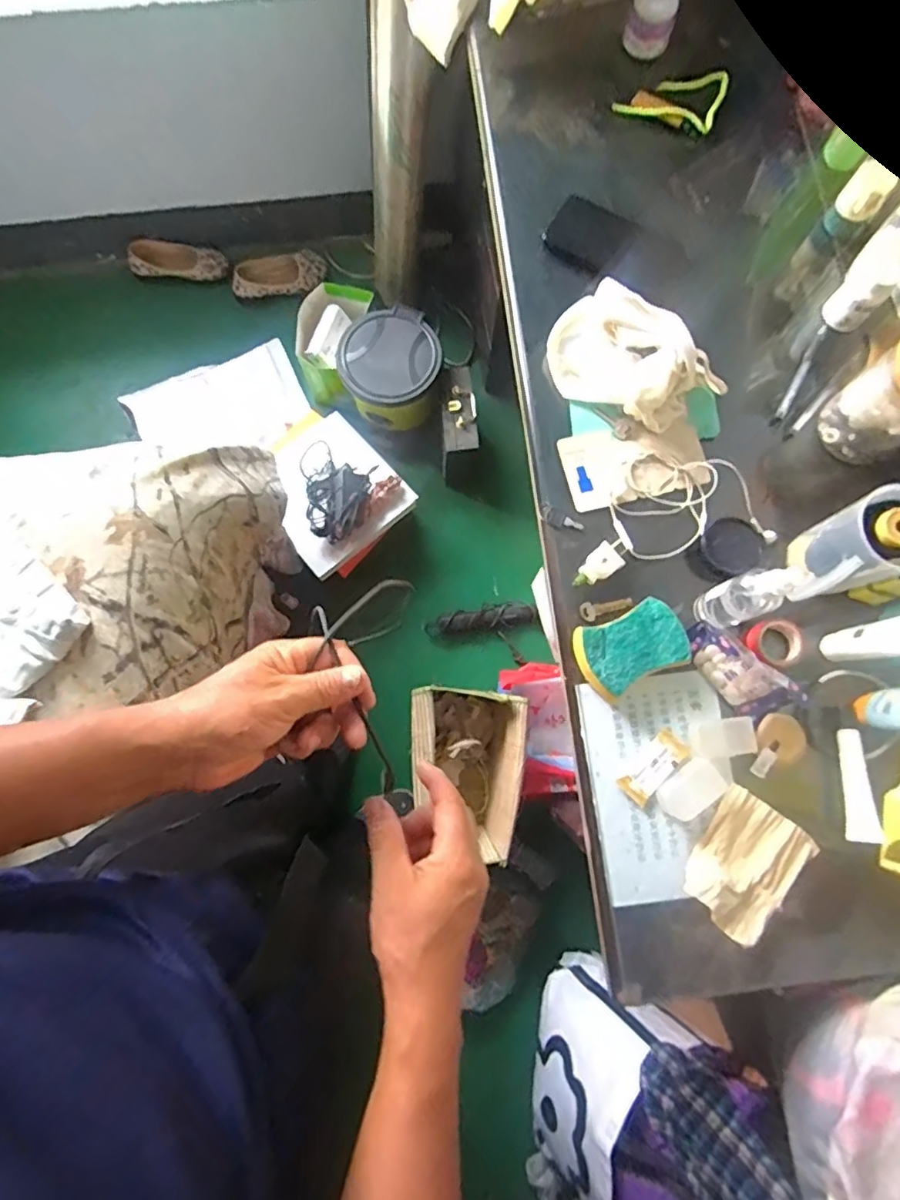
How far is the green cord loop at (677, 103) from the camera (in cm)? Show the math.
Edge pixels: (611, 109), (729, 86)
Physical span parallel to the image plane ≈ 15.2 cm
Apparent span = √((729 - 611)² + (109 - 86)²) = 120 px
Focal length ≈ 570 px
Depth = focal length × physical span / apparent span = 570 × 15.2 / 120 = 72.2 cm
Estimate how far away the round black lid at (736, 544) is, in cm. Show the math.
Edge pixels: (699, 547), (766, 547)
Physical span parallel to the image plane ≈ 7.1 cm
Apparent span = 766 - 699 = 67 px
Depth = focal length × physical span / apparent span = 570 × 7.1 / 67 = 60.4 cm
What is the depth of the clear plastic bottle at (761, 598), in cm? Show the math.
Edge pixels: (695, 619), (812, 575)
Physical span parallel to the image plane ≈ 11.3 cm
Apparent span = √((812 - 695)² + (619 - 575)²) = 125 px
Depth = focal length × physical span / apparent span = 570 × 11.3 / 125 = 51.5 cm
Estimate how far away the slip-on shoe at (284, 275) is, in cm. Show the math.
Edge pixels: (231, 284), (326, 268)
Physical span parallel to the image plane ≈ 25.3 cm
Apparent span = √((326 - 231)² + (284 - 268)²) = 96 px
Depth = focal length × physical span / apparent span = 570 × 25.3 / 96 = 150.2 cm
